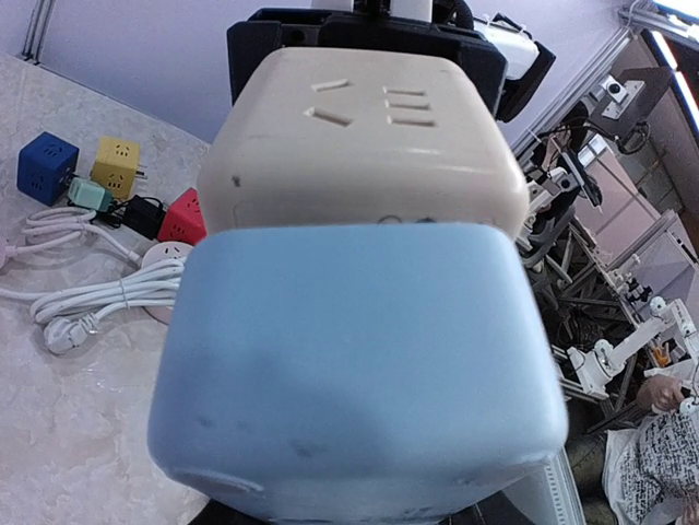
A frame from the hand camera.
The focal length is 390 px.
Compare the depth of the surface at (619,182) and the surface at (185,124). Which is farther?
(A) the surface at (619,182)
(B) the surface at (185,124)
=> A
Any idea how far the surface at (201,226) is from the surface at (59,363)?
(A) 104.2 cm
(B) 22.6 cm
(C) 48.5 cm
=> B
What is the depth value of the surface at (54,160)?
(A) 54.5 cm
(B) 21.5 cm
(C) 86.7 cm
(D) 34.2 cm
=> D
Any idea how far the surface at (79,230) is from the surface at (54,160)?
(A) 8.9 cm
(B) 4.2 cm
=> A
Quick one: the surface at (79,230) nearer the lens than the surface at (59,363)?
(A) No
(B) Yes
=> A
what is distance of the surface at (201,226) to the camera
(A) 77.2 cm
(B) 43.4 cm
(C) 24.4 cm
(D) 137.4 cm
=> B
